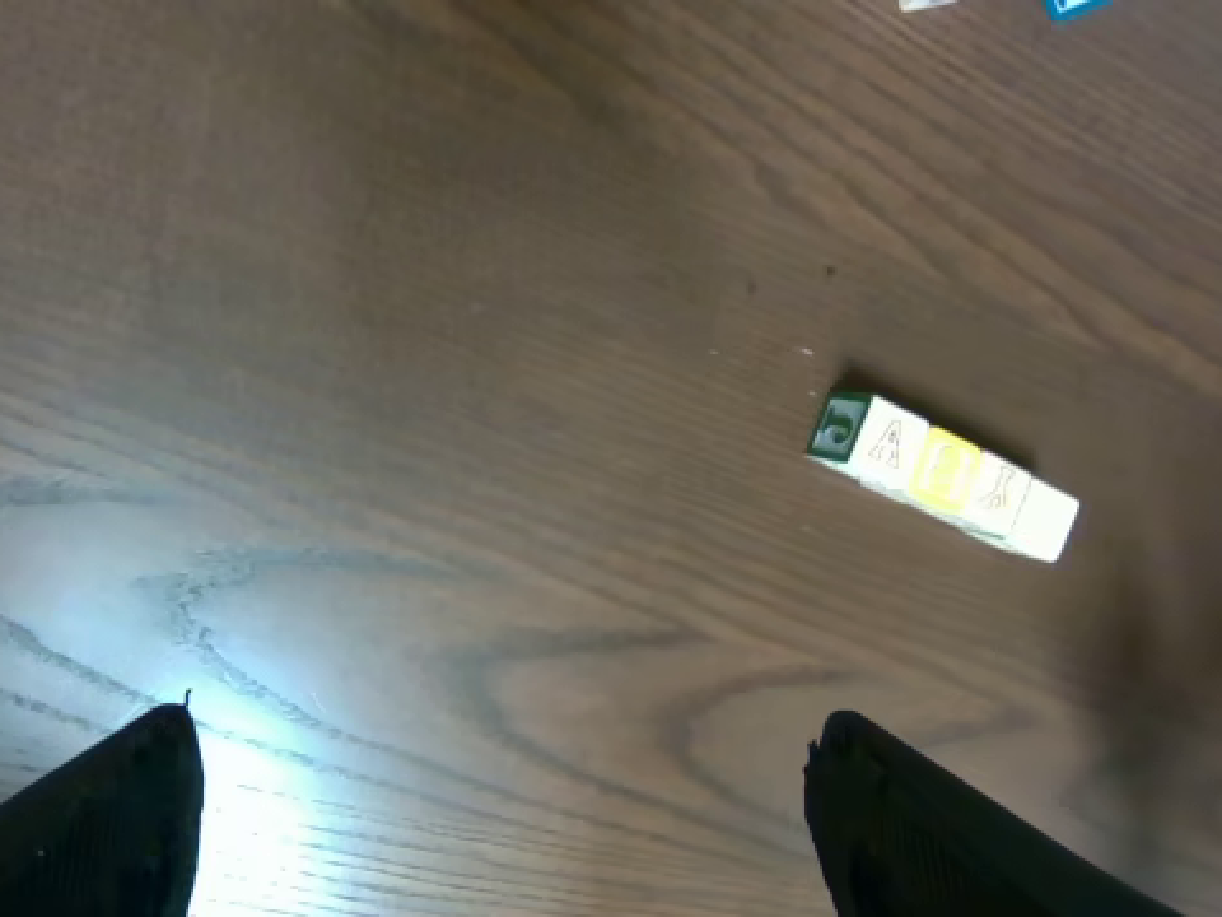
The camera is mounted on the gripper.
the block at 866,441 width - 4.1 cm
